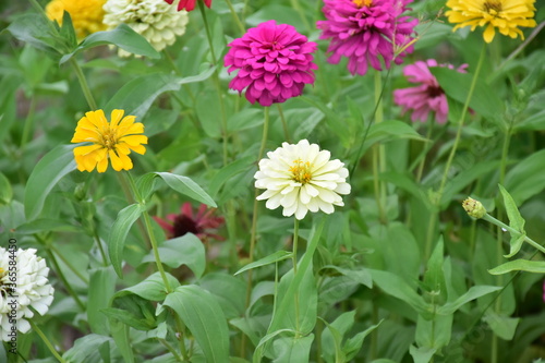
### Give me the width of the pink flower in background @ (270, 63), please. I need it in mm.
61 millimeters

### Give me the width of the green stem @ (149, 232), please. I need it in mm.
4 millimeters

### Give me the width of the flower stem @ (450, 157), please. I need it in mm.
4 millimeters

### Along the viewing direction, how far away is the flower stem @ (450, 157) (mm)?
872 millimeters

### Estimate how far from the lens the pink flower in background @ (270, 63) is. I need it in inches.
30.0 inches

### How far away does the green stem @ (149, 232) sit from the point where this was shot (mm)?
739 millimeters

